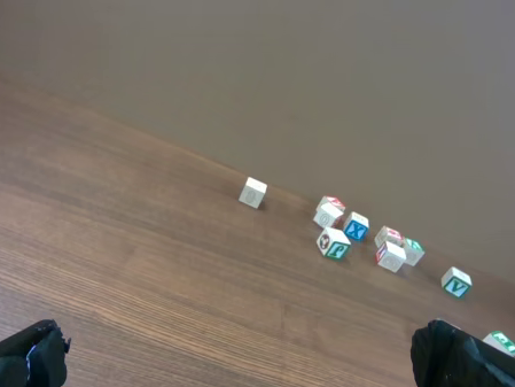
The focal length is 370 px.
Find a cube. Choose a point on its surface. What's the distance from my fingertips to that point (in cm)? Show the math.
Where the fingertips would meet: pixel (242, 340), depth ≈ 9.5 cm
Cube: pixel (334, 245), depth ≈ 50.2 cm
Ahead = object depth − fingertip depth = 50.2 − 9.5 = 40.7 cm
Right of the fingertips ≈ 11.9 cm
Down from the fingertips ≈ 1.6 cm
Total distance = √(ahead² + right² + down²) = √(40.7² + 11.9² + 1.6²) = 42.4 cm
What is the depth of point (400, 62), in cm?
53.4
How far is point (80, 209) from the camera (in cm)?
39.0
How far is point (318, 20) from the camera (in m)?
0.513
